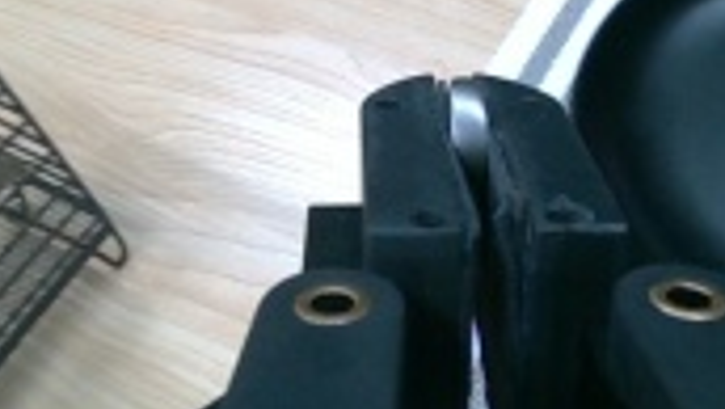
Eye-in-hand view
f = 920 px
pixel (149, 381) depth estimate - 355 mm.
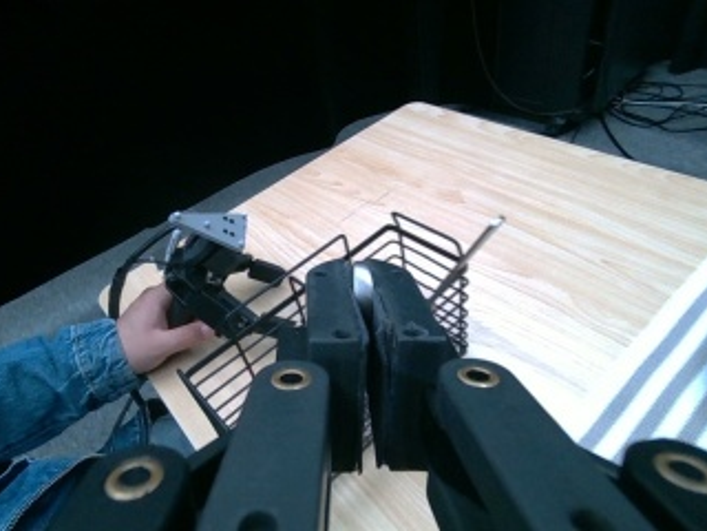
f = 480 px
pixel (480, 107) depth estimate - 1853 mm.
